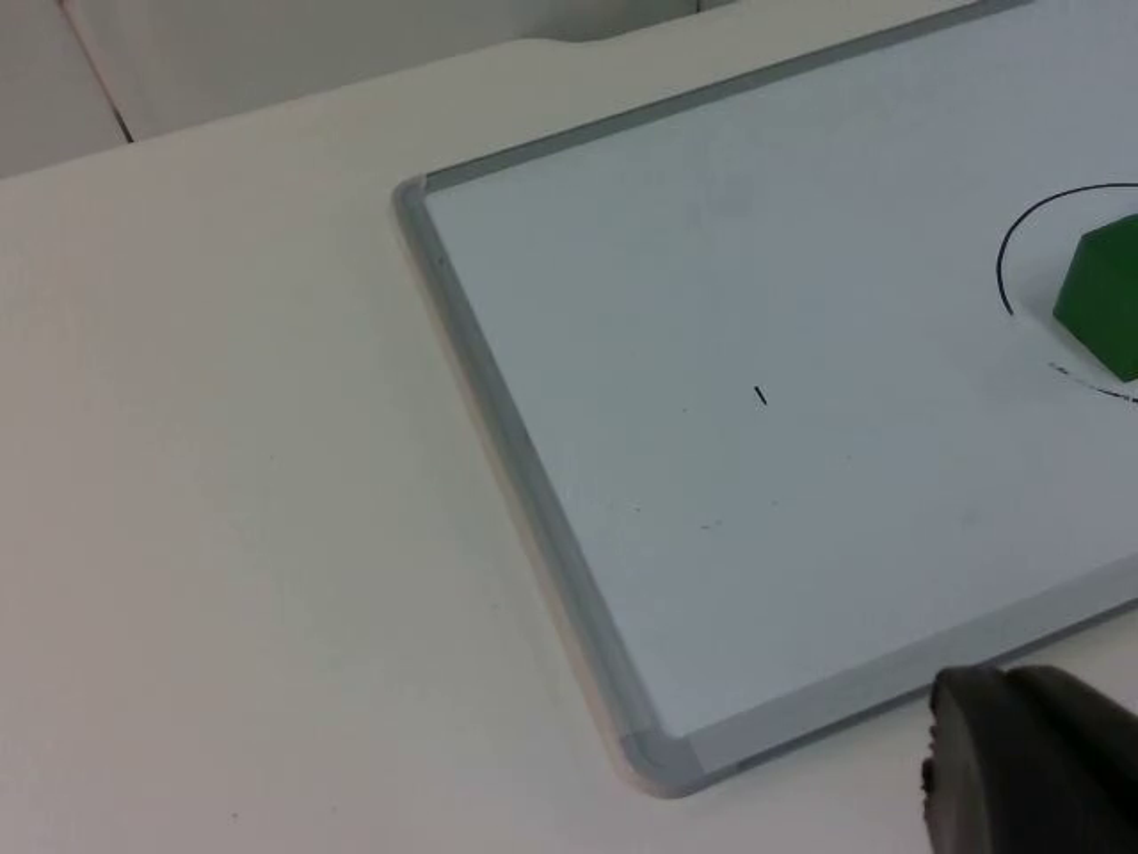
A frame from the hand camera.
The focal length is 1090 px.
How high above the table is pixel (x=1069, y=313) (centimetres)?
1.5 centimeters
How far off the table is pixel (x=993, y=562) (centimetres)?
0.0 centimeters
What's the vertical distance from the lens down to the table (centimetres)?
38.3 centimeters
